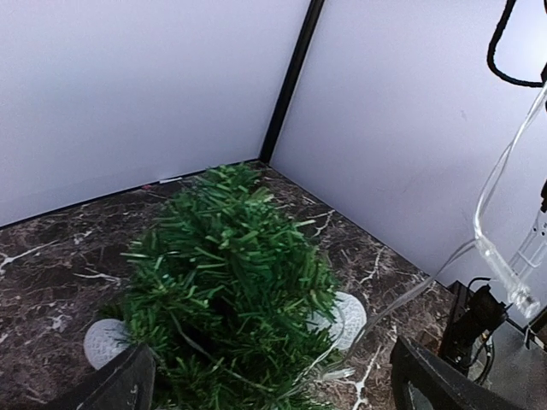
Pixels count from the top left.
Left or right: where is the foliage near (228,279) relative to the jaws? Left, as far as I can tell.
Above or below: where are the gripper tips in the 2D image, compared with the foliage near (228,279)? The gripper tips appear below the foliage near (228,279) in the 2D image.
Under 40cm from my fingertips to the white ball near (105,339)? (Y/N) Y.
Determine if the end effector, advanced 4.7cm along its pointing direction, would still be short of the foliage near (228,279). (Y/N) Y.
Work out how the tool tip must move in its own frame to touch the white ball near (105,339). Shift 13.1cm to the left, 8.8cm down and 7.0cm forward.
